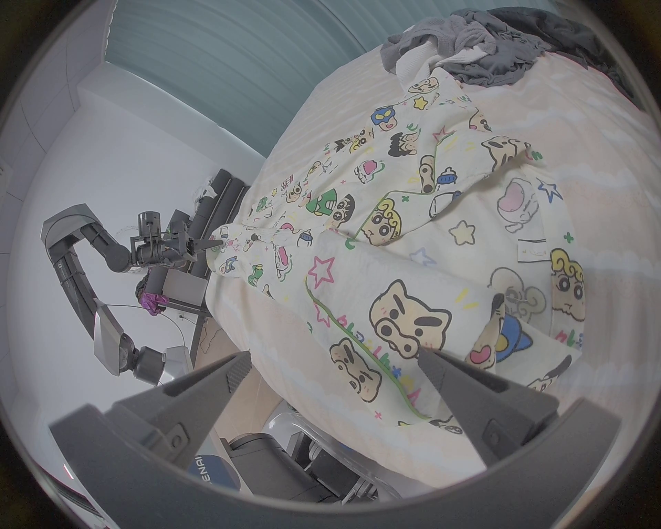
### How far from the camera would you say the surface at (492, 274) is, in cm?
Around 9.7 centimeters

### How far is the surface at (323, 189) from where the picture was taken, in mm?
Around 254 millimeters

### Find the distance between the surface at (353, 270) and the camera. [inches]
Around 5.0 inches

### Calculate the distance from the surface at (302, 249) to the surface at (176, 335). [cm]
Around 248.3 centimeters

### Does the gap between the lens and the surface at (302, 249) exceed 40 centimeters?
No

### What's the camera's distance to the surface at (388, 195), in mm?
Around 163 millimeters

